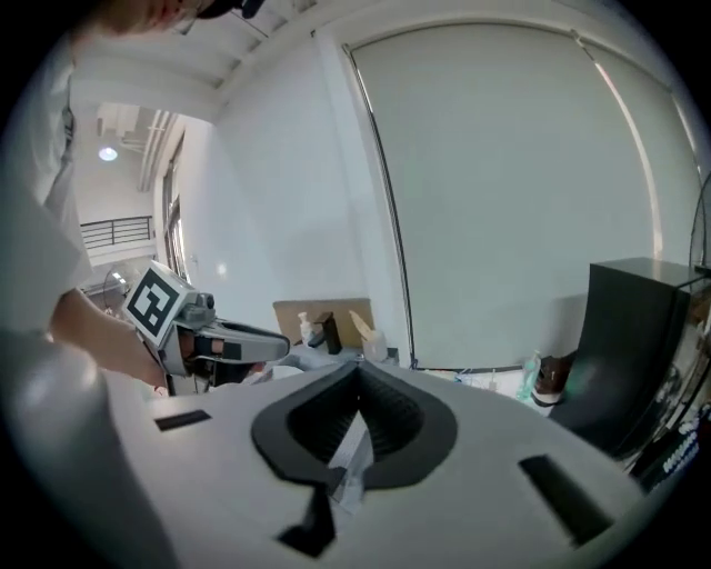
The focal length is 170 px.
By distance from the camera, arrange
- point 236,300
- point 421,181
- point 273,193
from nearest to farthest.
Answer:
point 421,181
point 273,193
point 236,300

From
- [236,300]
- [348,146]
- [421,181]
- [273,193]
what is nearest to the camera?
[348,146]

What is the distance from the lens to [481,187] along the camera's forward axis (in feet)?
1.897

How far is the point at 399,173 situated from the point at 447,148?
254 millimetres

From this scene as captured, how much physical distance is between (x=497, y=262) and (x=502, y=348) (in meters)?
0.450

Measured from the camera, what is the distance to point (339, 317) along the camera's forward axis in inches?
28.01

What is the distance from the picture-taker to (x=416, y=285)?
0.803 meters

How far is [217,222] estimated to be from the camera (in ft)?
3.532

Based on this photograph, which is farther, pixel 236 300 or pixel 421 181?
pixel 236 300

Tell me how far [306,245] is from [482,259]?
80.8 centimetres

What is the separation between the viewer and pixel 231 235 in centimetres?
100.5

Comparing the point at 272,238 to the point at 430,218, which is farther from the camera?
the point at 272,238

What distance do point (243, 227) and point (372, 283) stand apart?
0.907 metres

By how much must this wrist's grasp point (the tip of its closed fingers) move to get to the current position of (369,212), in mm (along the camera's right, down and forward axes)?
(51, -303, 482)

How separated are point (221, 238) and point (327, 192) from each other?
1.012 m

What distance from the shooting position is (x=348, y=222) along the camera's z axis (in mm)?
649

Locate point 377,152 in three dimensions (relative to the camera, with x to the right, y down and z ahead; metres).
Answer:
(0.097, -0.627, 0.703)

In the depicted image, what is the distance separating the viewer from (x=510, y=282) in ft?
2.007

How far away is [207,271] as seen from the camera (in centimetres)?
130.5

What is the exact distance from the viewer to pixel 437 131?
1.905 ft

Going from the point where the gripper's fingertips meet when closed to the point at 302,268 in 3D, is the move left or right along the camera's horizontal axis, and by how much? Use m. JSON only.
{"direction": "left", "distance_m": 0.256}

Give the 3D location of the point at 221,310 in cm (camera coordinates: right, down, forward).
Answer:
(-125.6, 27.5, 130.0)

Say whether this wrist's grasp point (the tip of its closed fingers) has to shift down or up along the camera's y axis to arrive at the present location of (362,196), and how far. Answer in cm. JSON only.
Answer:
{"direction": "up", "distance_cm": 36.8}

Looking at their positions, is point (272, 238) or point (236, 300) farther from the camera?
point (236, 300)

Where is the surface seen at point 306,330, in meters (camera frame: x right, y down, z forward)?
(-0.224, 0.218, 0.703)

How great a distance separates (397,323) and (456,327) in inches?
14.25

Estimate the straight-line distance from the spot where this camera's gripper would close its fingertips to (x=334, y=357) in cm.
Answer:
59.7
